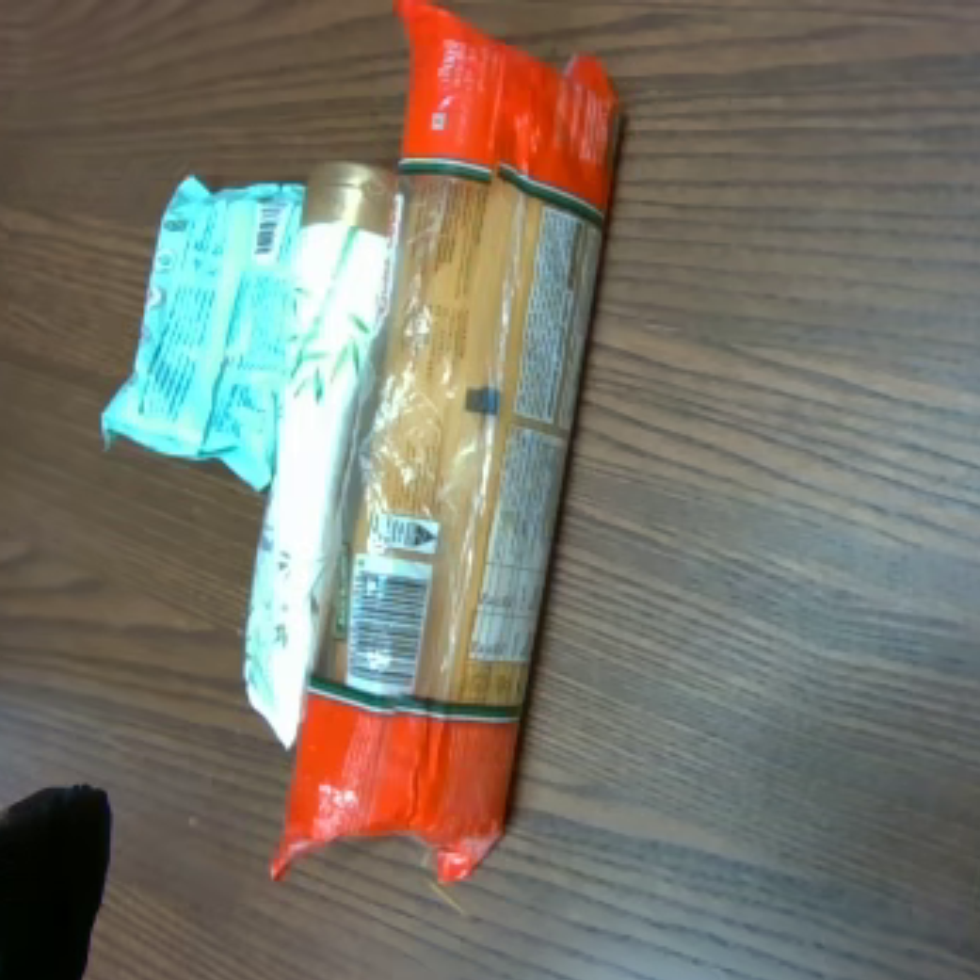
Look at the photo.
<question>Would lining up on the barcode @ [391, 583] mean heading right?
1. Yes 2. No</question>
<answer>2</answer>
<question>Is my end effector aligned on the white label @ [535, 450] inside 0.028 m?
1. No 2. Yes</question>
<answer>1</answer>
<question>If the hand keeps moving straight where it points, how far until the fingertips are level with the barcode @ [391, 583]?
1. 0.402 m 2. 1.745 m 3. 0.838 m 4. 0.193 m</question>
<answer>4</answer>
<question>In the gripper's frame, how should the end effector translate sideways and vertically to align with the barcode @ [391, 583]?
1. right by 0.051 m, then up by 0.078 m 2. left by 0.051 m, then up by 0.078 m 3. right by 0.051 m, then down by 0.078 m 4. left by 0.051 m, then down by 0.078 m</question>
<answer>4</answer>
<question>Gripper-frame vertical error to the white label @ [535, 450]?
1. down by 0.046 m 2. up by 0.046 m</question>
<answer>1</answer>
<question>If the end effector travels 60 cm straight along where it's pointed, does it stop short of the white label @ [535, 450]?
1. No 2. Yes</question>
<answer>1</answer>
